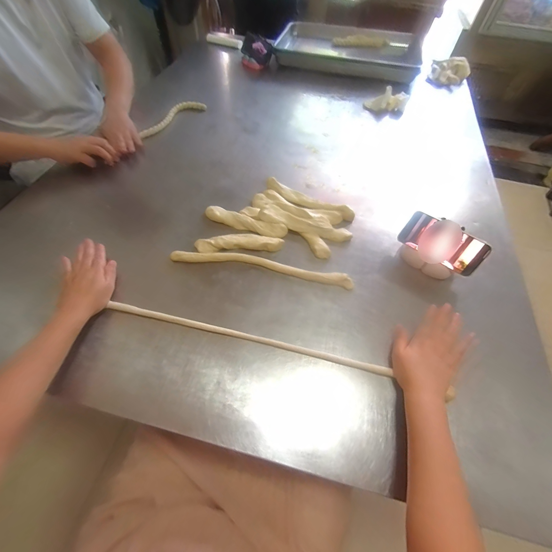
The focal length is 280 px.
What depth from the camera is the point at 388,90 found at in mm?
914

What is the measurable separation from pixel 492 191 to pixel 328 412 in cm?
74.9

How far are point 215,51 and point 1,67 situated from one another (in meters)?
0.803

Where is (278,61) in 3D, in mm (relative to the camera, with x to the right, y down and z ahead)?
(11, -870, 1118)

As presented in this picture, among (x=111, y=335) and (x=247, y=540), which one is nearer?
(x=247, y=540)

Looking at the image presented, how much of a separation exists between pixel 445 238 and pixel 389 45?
4.036 ft

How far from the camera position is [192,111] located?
874mm

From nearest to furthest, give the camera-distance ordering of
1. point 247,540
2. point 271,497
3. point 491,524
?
point 491,524, point 247,540, point 271,497

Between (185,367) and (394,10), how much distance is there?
1.822 meters

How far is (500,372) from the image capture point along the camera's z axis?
0.474m

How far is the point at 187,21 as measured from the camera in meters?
1.342

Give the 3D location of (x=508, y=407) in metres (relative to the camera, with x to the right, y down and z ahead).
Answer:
(0.384, 0.219, 0.456)

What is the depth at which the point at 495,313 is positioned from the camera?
1.727 feet

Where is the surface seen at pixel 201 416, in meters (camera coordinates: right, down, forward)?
(-0.117, 0.219, 0.428)

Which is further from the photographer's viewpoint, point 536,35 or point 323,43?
point 536,35

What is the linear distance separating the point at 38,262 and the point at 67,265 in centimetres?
45.6

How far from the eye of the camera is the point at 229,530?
437 millimetres

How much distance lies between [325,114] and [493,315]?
768 millimetres

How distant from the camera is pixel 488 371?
47.5 centimetres

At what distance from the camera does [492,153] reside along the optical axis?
6.600 feet

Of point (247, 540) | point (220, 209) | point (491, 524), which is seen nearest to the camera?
point (491, 524)

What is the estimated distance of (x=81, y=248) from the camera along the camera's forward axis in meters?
0.543

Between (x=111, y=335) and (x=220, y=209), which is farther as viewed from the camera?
(x=220, y=209)
